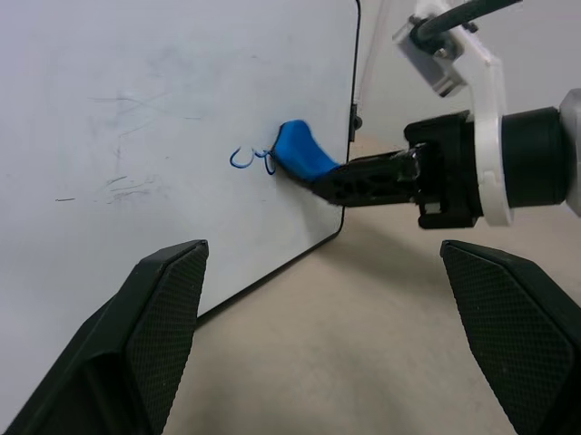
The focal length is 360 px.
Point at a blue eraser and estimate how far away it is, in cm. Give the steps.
Pixel: (297, 153)
Edges: (280, 128), (318, 177)
Apparent size = sqrt((318 - 280)**2 + (177 - 128)**2) = 62 px
Actual size ~ 4.0 cm
Depth = focal length * actual size / apparent size = 360 * 4.0 / 62 = 23.2 cm
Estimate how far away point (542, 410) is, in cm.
6.4
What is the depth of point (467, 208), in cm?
18.2
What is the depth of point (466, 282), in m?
0.09
